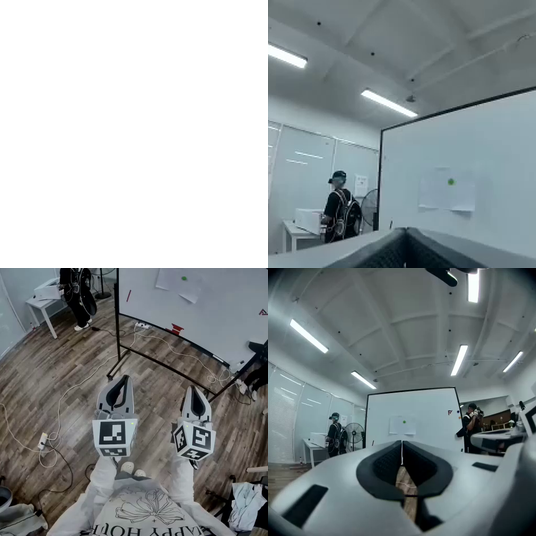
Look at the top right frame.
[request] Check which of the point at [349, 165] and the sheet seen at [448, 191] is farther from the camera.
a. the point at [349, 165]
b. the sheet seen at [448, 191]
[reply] a
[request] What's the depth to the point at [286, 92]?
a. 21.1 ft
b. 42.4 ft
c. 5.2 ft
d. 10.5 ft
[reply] d
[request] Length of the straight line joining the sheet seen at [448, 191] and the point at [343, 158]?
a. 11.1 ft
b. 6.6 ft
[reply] a
